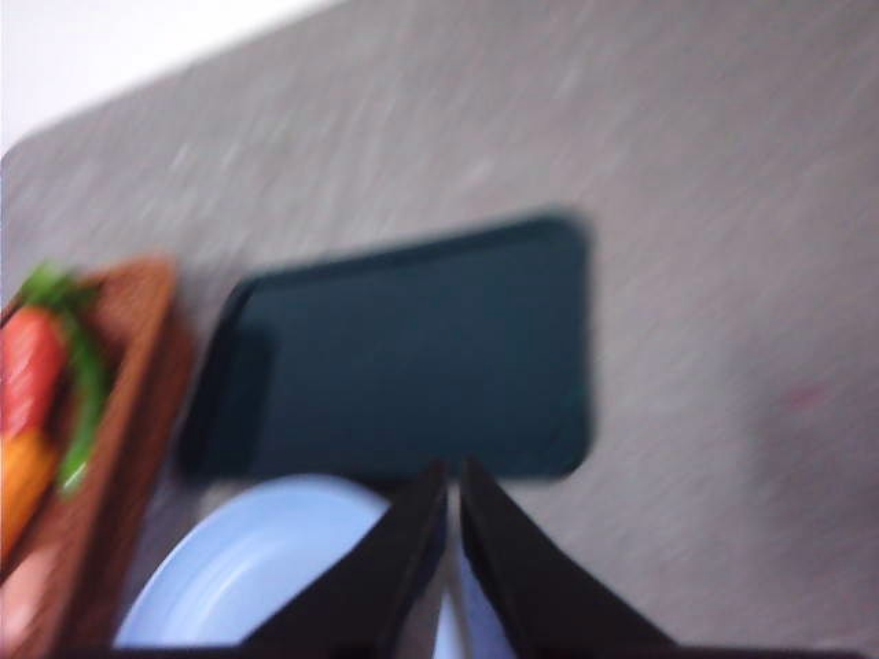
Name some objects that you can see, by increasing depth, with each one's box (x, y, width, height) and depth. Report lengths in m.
1. light blue plate: [115, 475, 349, 184], 0.323 m
2. brown wooden tray: [3, 257, 191, 402], 0.333 m
3. dark green tray: [181, 211, 410, 270], 0.357 m
4. red chili pepper: [0, 306, 66, 135], 0.436 m
5. green chili pepper: [19, 264, 91, 232], 0.448 m

